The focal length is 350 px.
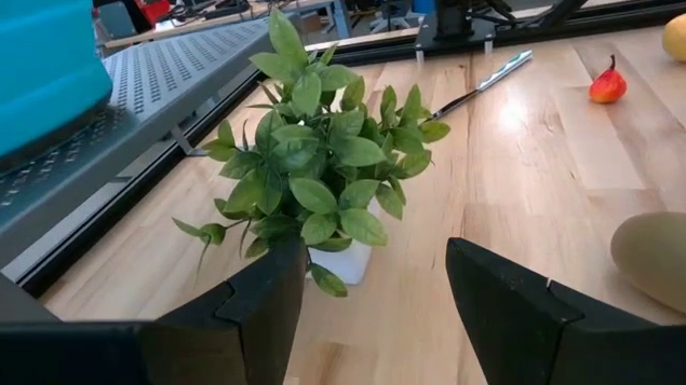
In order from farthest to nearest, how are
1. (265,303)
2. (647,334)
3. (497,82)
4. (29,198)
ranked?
1. (497,82)
2. (29,198)
3. (265,303)
4. (647,334)

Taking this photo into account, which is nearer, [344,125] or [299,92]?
[299,92]

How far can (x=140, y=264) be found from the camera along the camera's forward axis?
0.338 m

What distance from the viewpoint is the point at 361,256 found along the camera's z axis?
0.830 ft

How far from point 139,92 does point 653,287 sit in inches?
13.32

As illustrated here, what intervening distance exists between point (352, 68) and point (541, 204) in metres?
0.442

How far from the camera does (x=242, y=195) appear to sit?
16.0cm

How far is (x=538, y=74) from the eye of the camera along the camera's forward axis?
1.476 feet

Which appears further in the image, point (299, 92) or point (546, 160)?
point (546, 160)

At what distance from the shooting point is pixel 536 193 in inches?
11.40

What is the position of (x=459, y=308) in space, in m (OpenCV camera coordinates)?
(0.032, 0.032, 0.096)

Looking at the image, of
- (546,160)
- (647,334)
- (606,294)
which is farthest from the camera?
(546,160)

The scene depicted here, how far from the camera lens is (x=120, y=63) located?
13.71 inches

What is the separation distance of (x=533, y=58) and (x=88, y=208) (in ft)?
2.008

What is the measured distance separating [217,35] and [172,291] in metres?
0.243

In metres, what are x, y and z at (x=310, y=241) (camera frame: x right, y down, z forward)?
(-0.016, 0.024, 0.174)

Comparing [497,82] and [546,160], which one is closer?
[546,160]

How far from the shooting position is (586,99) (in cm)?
38.0

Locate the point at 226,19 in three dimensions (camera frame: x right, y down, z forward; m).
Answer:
(-0.658, -0.974, 1.977)

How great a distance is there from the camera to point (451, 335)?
214mm

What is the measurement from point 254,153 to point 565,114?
0.343m

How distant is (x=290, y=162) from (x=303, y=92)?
0.106ft

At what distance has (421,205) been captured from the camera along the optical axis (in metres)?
0.311
